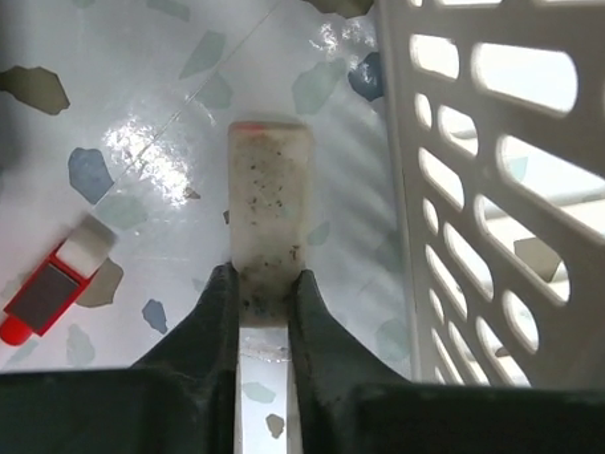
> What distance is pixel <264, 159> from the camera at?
Pixel <264, 159> sits about 5 in away.
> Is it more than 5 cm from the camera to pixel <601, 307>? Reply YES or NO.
YES
